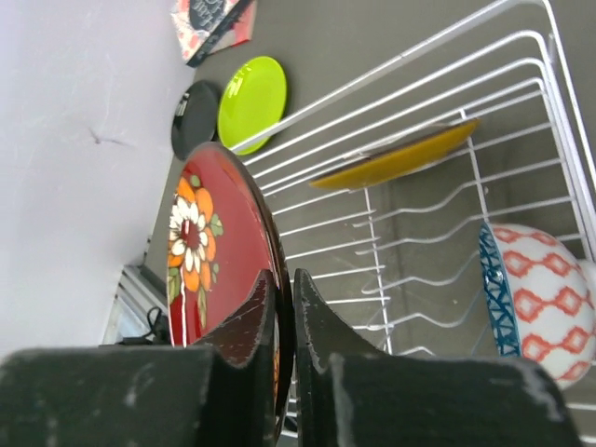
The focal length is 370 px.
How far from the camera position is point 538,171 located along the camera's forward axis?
307 millimetres

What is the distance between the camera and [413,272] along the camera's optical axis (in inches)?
14.56

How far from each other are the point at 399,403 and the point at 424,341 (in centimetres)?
35.8

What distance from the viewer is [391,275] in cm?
38.6

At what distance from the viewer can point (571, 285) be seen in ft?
0.65

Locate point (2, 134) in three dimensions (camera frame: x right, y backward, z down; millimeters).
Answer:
(-493, -601, -153)

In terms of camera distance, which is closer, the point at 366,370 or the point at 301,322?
the point at 366,370

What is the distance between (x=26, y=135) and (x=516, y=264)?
747mm

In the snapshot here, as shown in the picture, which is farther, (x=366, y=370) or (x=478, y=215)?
(x=478, y=215)

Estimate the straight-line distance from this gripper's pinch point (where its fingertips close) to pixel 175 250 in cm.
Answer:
12.5

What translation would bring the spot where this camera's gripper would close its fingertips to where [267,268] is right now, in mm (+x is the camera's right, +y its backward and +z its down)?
(-9, -4, -3)

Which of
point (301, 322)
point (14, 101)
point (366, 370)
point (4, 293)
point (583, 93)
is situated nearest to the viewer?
point (366, 370)

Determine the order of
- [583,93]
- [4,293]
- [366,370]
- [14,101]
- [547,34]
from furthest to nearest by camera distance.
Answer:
[4,293]
[14,101]
[547,34]
[583,93]
[366,370]

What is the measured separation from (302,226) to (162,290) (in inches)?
14.86

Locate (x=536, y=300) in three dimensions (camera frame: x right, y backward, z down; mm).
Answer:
(129, -195, 40)

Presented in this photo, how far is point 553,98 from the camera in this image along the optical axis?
30.2 centimetres

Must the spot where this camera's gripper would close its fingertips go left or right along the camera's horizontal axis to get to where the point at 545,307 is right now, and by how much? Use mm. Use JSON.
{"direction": "right", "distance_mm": 137}

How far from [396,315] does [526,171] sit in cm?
18.1

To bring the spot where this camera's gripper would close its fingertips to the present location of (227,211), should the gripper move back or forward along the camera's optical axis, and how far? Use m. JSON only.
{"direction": "forward", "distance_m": 0.036}

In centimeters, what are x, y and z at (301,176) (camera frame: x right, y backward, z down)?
(0.5, -48.6, -6.7)

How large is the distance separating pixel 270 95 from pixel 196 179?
37.2cm

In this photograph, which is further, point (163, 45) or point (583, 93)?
point (163, 45)

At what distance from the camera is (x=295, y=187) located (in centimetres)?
49.2

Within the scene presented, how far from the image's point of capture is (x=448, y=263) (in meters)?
0.35

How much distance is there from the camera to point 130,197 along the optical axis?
0.78m

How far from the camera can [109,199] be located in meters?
0.75

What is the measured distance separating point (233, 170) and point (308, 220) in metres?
0.32
